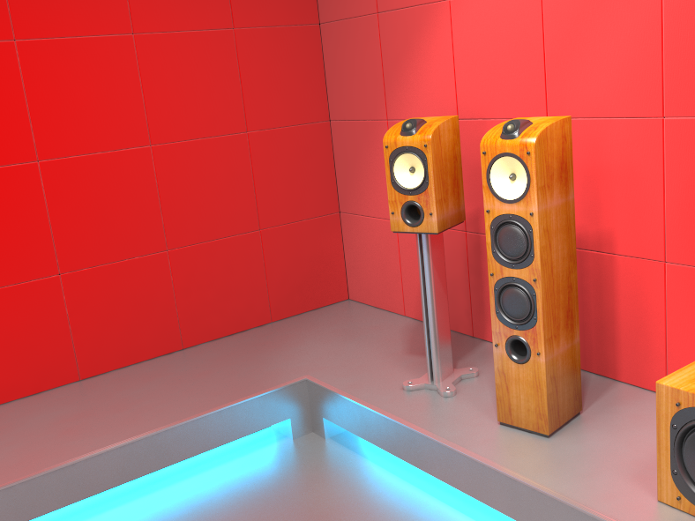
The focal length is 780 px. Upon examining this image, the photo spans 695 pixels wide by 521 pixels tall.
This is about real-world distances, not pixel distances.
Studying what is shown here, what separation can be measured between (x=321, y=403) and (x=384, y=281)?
0.99m

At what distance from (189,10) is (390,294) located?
67.1 inches

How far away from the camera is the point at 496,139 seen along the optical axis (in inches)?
96.8

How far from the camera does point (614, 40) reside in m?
2.65

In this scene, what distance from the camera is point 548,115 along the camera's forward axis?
2.96 metres

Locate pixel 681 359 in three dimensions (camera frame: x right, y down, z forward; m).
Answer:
(1.17, 0.35, 2.71)

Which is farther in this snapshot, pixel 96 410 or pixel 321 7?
pixel 321 7

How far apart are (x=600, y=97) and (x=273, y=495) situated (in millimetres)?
1874

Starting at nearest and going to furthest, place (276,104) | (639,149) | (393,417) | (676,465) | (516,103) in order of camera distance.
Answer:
(676,465), (639,149), (393,417), (516,103), (276,104)

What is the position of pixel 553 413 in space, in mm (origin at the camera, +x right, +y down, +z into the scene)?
(687, 509, 2592)

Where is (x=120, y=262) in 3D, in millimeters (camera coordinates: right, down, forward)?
(-1041, 8, 3633)

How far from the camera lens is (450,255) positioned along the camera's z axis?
3.61 metres

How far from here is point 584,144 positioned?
2.85 m

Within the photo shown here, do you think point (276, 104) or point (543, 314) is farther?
point (276, 104)

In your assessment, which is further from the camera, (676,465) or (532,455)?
(532,455)

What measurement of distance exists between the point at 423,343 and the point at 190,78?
1.65 meters

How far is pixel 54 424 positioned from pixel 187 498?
2.10 ft

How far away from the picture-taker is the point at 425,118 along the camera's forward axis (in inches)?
116

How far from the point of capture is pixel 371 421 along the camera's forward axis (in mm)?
2983

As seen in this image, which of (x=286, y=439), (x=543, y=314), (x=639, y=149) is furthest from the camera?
(x=286, y=439)

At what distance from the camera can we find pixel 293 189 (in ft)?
13.5

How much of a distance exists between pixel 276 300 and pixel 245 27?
4.55 feet

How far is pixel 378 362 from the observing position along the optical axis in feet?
11.2
